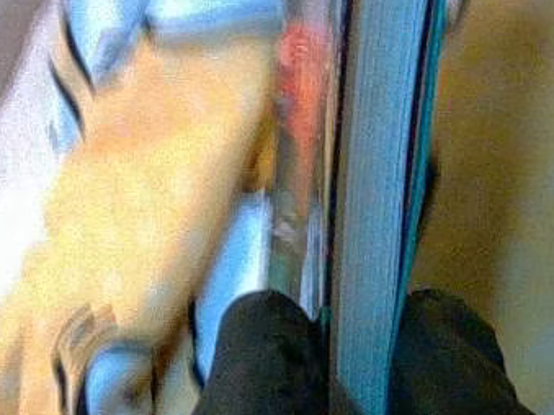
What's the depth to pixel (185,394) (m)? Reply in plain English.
Seen from the camera, pixel (185,394) lies at a depth of 0.259 metres.
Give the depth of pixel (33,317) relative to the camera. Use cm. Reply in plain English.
Pixel (33,317) appears at a camera distance of 30.0 centimetres.
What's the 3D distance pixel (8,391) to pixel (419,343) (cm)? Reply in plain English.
The distance separating pixel (8,391) and pixel (419,343) is roughly 28.3 centimetres.
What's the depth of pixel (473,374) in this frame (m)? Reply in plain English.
The range from the camera to pixel (473,374) is 0.067 metres.
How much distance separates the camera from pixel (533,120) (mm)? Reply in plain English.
The distance from the camera to pixel (533,120) is 167 millimetres.
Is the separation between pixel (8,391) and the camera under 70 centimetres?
yes
